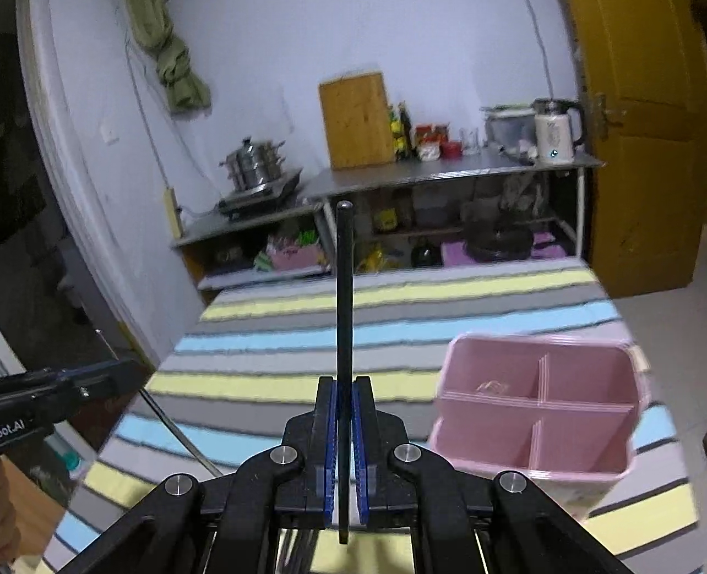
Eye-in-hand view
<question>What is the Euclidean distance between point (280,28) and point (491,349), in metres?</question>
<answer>Around 1.708 metres, point to point.</answer>
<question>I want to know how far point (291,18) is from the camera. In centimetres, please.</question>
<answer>About 122.7 centimetres.</answer>
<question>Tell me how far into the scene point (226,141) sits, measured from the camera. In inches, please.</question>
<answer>Roughly 62.7 inches from the viewpoint.</answer>
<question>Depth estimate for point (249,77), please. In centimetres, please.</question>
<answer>That's 140.2 centimetres.</answer>
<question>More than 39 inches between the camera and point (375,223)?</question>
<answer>yes</answer>
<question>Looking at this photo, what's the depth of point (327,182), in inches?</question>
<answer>Point (327,182) sits about 53.6 inches away.</answer>
